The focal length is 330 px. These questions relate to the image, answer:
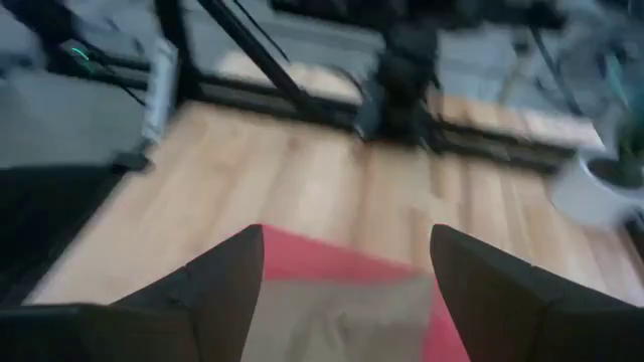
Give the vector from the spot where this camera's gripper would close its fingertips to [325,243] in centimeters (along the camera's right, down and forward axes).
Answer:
(-0.4, 4.5, 23.6)

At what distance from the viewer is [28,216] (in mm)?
403

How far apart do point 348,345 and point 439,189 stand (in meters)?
0.302

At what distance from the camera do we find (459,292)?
0.088 metres

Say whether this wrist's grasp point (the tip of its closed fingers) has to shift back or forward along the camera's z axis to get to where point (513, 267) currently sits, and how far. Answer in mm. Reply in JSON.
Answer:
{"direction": "back", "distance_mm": 35}

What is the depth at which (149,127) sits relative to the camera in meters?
0.511

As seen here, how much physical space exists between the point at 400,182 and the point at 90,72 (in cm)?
58.3

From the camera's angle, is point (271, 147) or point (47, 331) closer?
point (47, 331)

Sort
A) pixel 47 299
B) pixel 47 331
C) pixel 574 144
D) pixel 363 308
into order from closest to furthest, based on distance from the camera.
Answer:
pixel 47 331 → pixel 363 308 → pixel 47 299 → pixel 574 144

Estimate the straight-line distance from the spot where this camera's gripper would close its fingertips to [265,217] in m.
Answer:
0.336

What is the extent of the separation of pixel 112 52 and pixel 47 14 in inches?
4.15

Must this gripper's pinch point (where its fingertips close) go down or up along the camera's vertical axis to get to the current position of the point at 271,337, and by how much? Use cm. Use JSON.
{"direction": "down", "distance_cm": 11.6}

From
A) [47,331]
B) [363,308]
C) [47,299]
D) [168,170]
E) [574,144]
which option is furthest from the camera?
[574,144]

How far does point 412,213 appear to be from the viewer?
465mm

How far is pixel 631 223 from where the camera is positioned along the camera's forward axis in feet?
1.546

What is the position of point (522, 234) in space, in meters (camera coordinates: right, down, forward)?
(0.288, 0.073, 0.459)

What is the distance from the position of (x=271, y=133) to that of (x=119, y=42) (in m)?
0.376

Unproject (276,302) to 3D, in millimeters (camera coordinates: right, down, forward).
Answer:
(-41, 113, 309)

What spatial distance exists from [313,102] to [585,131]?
523 millimetres

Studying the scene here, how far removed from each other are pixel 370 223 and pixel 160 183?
297 mm

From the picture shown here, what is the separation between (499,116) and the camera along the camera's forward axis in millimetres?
625

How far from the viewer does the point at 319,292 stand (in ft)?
1.026

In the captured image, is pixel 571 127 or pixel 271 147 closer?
pixel 271 147

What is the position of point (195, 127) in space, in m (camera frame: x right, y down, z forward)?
(-0.203, -0.092, 0.534)

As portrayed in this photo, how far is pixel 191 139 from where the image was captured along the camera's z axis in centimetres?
51.6

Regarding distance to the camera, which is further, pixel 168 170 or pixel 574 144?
pixel 574 144

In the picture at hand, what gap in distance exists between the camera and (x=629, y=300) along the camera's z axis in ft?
1.333
